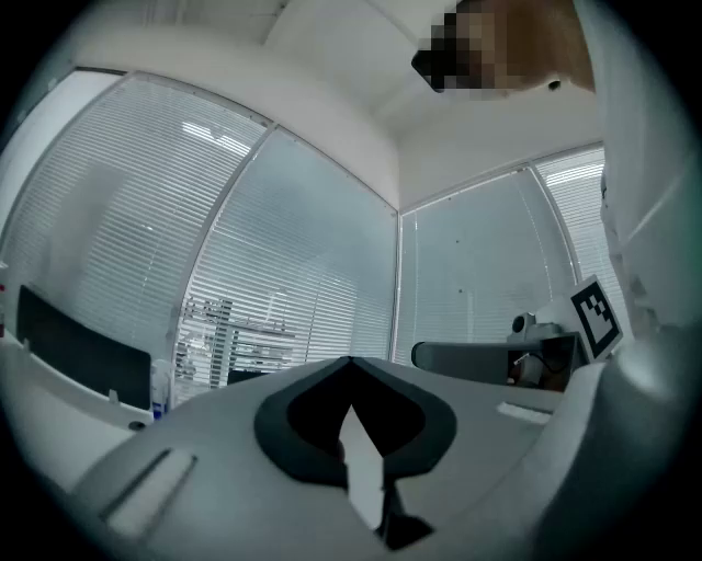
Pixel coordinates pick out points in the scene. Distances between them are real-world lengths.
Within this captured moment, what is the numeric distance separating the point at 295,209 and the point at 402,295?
94.3 centimetres

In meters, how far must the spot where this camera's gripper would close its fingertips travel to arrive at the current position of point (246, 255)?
0.703

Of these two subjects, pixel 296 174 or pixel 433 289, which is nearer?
pixel 296 174

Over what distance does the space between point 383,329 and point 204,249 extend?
1.115m

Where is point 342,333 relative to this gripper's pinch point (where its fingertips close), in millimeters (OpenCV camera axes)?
(-58, 262, 795)

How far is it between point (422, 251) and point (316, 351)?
39.87 inches

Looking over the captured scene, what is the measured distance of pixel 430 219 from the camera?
3.984 ft

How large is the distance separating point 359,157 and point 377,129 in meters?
0.784

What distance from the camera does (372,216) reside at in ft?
3.937

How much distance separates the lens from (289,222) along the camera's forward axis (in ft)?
2.530

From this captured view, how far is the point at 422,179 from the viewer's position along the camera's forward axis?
136.5 centimetres

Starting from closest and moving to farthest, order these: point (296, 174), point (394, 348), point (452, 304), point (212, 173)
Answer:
1. point (212, 173)
2. point (296, 174)
3. point (452, 304)
4. point (394, 348)

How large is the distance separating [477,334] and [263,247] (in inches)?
47.37

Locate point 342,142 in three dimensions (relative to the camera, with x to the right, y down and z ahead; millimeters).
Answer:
(-70, -1078, 1100)

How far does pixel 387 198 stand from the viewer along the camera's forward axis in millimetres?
1372

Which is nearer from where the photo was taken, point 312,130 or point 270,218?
point 270,218

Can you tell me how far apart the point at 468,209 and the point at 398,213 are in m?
0.626

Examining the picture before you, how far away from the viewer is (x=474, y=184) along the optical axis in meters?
0.987

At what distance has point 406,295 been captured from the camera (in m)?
1.207

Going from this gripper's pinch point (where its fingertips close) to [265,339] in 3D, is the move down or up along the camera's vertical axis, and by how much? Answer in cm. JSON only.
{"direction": "down", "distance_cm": 20.9}

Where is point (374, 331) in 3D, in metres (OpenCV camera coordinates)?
(0.154, 0.359, 1.071)

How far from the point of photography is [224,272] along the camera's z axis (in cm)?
56.3

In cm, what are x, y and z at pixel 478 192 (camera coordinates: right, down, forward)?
(92.9, -62.9, 95.4)

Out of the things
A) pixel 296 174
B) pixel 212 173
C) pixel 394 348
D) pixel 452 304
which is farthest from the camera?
pixel 394 348

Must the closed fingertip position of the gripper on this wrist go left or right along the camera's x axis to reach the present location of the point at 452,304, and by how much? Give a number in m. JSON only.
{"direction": "right", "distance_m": 0.627}

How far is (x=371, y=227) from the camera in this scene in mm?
1173

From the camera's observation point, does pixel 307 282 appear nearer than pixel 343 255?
Yes
